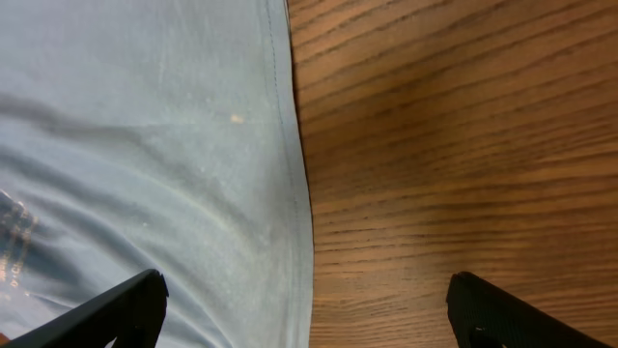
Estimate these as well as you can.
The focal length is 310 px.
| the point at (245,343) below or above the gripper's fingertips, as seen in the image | below |
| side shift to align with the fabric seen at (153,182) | left by 105mm |
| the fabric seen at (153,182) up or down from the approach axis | down |
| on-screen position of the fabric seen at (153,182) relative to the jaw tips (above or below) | above |
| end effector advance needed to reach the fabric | 117mm |
